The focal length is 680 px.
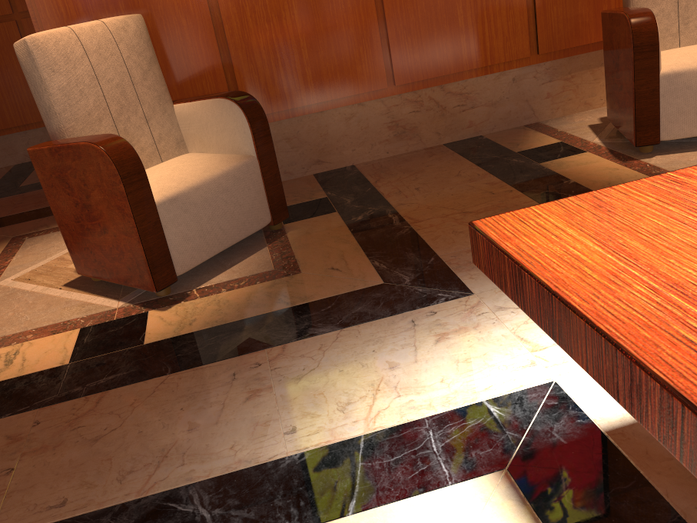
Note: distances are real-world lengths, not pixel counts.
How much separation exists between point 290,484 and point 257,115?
1.65m

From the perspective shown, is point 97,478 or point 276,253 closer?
point 97,478

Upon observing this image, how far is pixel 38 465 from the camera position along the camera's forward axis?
1.69m

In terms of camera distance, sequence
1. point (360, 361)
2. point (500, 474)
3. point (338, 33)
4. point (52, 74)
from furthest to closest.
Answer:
1. point (338, 33)
2. point (52, 74)
3. point (360, 361)
4. point (500, 474)

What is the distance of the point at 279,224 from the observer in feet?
9.50

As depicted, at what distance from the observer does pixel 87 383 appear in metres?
2.01

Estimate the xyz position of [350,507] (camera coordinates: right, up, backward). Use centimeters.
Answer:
(0, -49, -138)

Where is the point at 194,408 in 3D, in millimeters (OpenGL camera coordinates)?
(-403, -383, -1799)

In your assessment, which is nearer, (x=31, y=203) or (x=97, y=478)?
(x=97, y=478)

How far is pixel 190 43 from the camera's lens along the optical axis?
3.20 meters

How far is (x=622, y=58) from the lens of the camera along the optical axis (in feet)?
9.75

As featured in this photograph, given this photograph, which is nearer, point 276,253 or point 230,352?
point 230,352

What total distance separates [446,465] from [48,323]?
1646 mm

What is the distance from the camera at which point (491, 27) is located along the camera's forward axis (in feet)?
11.4

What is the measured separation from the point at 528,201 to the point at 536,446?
4.76 feet

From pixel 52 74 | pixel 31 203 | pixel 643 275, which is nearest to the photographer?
pixel 643 275

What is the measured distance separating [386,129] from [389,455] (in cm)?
239

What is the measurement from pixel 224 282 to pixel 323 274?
383mm

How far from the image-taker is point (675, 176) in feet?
4.09

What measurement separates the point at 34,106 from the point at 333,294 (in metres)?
3.97

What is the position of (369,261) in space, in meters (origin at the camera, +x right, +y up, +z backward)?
(0.07, 0.00, -2.45)

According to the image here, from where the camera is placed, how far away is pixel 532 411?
155cm

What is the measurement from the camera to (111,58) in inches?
104
